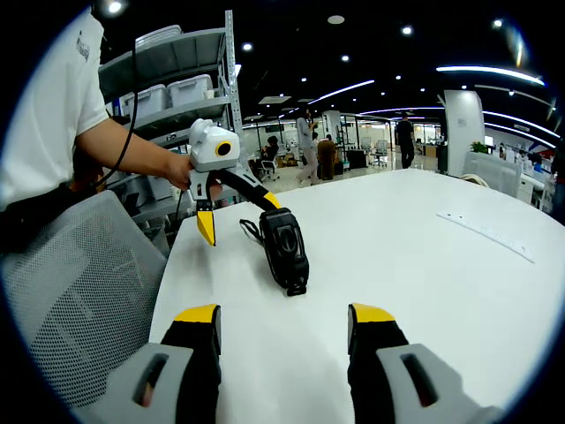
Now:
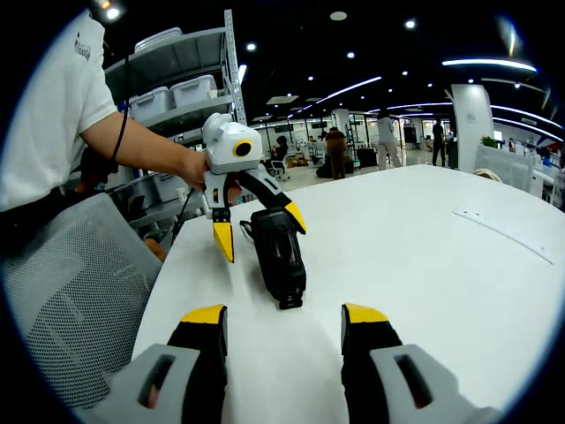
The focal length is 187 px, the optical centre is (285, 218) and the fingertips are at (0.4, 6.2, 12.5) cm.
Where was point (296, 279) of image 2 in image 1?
[299, 271]
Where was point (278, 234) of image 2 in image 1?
[287, 231]
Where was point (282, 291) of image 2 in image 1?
[289, 280]
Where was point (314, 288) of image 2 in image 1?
[313, 283]
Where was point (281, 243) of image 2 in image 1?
[289, 239]
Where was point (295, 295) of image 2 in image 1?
[300, 283]
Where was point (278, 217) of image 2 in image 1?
[286, 217]
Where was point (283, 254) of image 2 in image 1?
[291, 249]
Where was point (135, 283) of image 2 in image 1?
[141, 280]
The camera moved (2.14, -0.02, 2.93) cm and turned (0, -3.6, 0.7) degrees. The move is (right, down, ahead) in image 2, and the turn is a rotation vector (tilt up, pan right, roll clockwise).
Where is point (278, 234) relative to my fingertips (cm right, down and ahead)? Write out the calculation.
In image 1: (287, 231)
Lens distortion: small
With the camera's turn undone = (287, 231) rotated by (0, 3.6, -0.7) degrees = (299, 231)
Disparity in x = 299 − 278 = 21 px
Pixels from centre = 299 − 285 = 14 px
Depth = (focal length × move right − pixels from centre × move ahead) ÷ disparity = (187 × 2.14 − 14 × 2.93) ÷ 21 = (400.18 − 41.02) ÷ 21 = 359.16 ÷ 21 = 17.1 cm
Right of the camera = (x − centre x) × depth ÷ focal length = (278 − 285) × 17.1 ÷ 187 = -0.6 cm
Down from the camera = (y − centre y) × depth ÷ focal length = (234 − 218) × 17.1 ÷ 187 = 1.5 cm
Offset = (right, down, depth) − fingertips = (-0.6, 1.5, 17.1) − (0.4, 6.2, 12.5) = (-1.0, -4.7, 4.6) cm
Would closing now pinch that exact spot? no
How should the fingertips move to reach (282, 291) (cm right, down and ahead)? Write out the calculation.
In image 1: (289, 280)
Lens distortion: small
With the camera's turn undone = (289, 280) rotated by (0, 3.6, -0.7) degrees = (302, 280)
Disparity in x = 302 − 282 = 20 px
Pixels from centre = 302 − 285 = 17 px
Depth = (focal length × move right − pixels from centre × move ahead) ÷ disparity = (187 × 2.14 − 17 × 2.93) ÷ 20 = (400.18 − 49.81) ÷ 20 = 350.37 ÷ 20 = 17.5 cm
Right of the camera ≈ -0.3 cm
Down from the camera ≈ 7.2 cm
Offset = (right, down, depth) − fingertips = (-0.3, 7.2, 17.5) − (0.4, 6.2, 12.5) = (-0.7, 1.0, 5.0) cm
Would closing now pinch that exact spot? no
